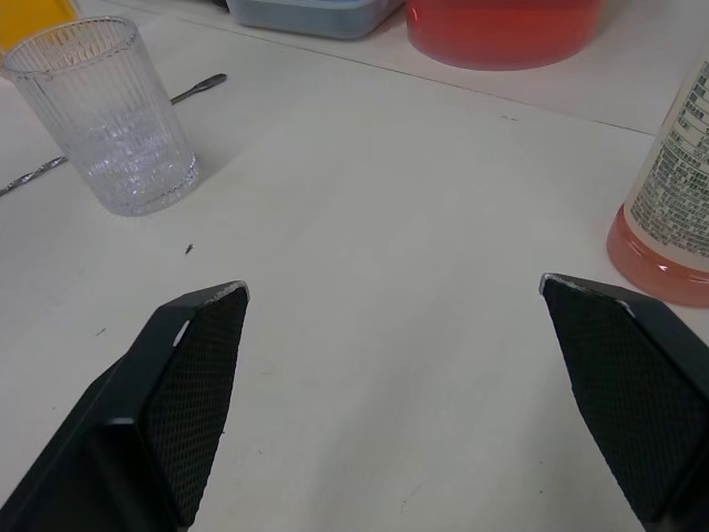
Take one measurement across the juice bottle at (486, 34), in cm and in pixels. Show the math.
Physical size ≈ 14.5 cm
Endpoints: (409, 34), (592, 34)
Size in pixels = 592 − 409 = 183 px
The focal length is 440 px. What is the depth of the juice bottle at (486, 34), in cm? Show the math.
Distance from the camera = focal length × physical size ÷ size in pixels = 440 × 14.5 ÷ 183 = 34.9 cm
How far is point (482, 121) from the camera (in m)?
0.297
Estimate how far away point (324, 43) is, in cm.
40.1
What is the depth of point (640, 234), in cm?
19.1
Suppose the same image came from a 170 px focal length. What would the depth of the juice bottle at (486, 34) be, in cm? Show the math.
Distance from the camera = focal length × physical size ÷ size in pixels = 170 × 14.5 ÷ 183 = 13.5 cm
